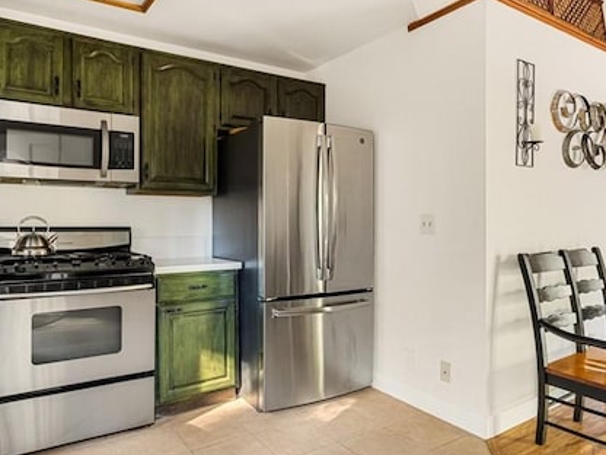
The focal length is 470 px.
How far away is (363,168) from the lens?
321 centimetres

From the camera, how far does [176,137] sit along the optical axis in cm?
322

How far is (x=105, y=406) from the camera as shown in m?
2.62

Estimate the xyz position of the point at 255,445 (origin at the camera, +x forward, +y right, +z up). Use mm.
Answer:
(2529, -248, -1147)

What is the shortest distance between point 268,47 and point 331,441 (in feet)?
8.67

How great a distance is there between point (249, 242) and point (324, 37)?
1514mm

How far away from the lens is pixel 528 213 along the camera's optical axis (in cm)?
277

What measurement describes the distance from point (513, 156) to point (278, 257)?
4.95 feet

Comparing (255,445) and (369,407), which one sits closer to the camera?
(255,445)

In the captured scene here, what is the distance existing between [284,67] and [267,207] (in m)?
1.57

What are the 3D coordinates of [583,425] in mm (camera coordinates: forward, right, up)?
(2665, 1592, -1117)

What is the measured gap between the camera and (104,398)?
2612mm

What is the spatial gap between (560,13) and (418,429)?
295 centimetres

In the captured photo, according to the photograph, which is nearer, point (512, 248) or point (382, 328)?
point (512, 248)

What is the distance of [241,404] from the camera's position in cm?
308

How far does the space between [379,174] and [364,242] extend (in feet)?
1.62

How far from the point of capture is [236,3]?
2.74 meters

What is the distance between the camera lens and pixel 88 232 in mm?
3137

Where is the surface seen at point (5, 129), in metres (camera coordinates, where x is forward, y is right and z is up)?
(2.67, -1.67, 0.56)

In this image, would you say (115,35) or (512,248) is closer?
(512,248)

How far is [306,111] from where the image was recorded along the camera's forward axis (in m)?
3.76
